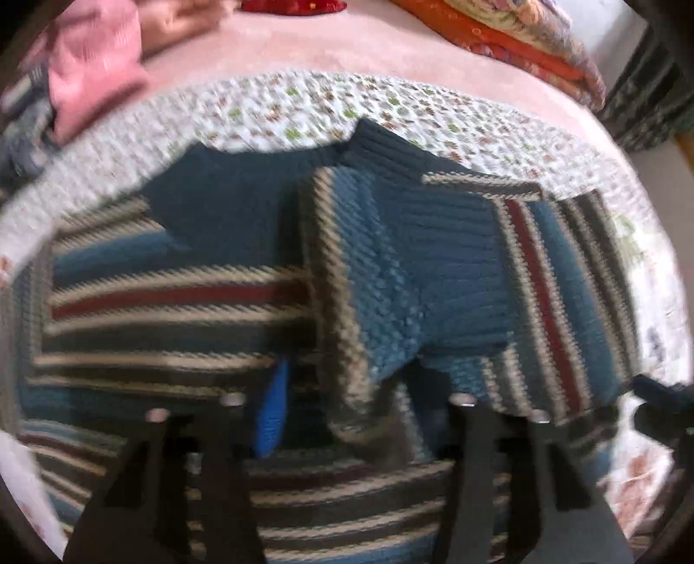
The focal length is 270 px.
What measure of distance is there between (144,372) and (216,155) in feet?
0.479

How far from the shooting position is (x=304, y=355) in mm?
119

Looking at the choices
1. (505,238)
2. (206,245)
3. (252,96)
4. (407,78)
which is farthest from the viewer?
(407,78)

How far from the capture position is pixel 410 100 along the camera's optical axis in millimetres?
223

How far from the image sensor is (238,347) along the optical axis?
0.116 metres

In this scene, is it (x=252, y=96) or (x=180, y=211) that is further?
(x=252, y=96)

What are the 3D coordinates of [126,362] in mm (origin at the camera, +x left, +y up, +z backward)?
(124, -43, -105)

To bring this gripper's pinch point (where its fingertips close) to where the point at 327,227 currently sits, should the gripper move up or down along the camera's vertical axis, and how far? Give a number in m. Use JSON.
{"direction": "up", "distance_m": 0.059}

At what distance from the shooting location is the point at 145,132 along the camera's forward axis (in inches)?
6.51

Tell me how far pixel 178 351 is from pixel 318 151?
0.153m

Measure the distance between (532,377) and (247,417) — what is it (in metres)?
0.156

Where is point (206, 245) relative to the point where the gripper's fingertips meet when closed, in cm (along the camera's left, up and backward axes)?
(7.9, 5.7, -0.1)

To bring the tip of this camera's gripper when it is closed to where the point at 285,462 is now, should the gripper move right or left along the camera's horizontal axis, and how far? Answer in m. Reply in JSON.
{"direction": "left", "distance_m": 0.030}

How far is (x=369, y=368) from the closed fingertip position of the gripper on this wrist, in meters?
0.042

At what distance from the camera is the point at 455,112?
0.742ft

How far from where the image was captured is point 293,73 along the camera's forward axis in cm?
21.7

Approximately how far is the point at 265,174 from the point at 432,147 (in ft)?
0.453

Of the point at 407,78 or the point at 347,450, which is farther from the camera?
the point at 407,78

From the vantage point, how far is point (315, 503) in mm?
96

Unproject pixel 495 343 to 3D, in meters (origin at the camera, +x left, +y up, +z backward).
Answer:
(-0.079, -0.032, -0.126)

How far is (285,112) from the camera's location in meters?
0.187

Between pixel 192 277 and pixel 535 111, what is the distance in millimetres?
497

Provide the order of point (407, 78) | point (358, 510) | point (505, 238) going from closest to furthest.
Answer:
point (358, 510), point (505, 238), point (407, 78)

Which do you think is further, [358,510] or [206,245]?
[206,245]

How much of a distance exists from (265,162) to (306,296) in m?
0.099

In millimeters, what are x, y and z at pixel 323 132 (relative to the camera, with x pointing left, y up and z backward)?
(20, 119, -183)

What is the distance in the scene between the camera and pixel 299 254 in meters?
0.135
